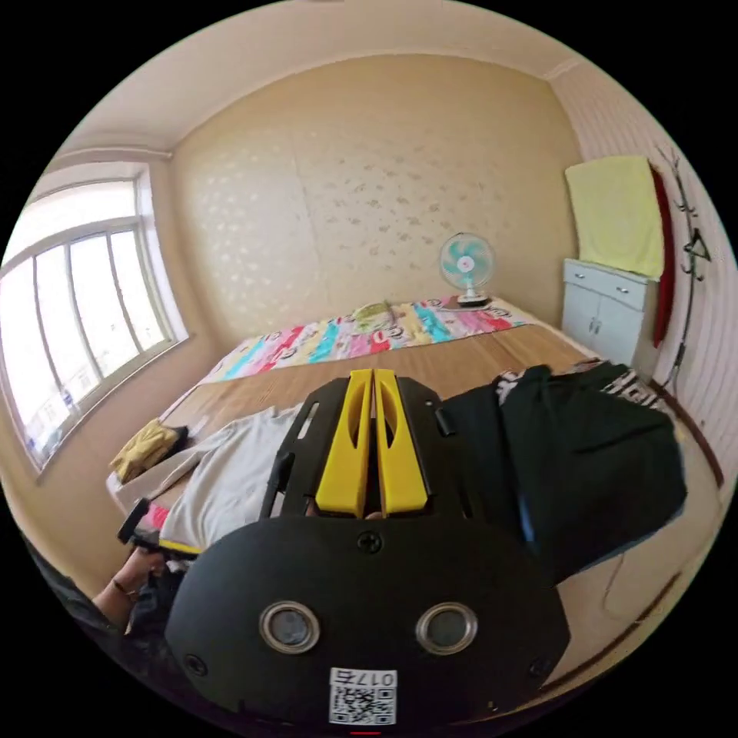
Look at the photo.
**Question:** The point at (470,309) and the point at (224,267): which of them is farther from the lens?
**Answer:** the point at (224,267)

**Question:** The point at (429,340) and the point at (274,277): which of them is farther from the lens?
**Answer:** the point at (274,277)

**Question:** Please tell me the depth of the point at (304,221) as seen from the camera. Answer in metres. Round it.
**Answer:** about 1.5 m

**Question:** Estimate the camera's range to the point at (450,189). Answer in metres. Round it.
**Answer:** about 1.3 m

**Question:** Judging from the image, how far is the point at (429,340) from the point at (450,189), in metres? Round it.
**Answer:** about 1.4 m

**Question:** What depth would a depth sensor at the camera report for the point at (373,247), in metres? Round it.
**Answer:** about 1.6 m

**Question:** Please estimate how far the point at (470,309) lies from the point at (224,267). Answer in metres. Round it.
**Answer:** about 2.3 m

